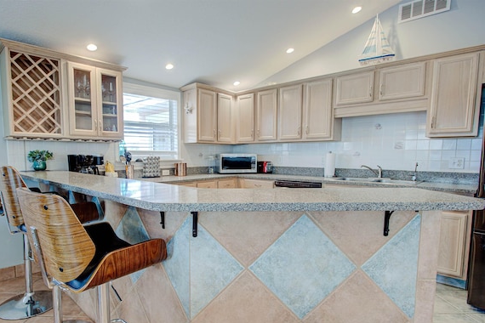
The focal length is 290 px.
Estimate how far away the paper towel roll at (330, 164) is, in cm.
388.3
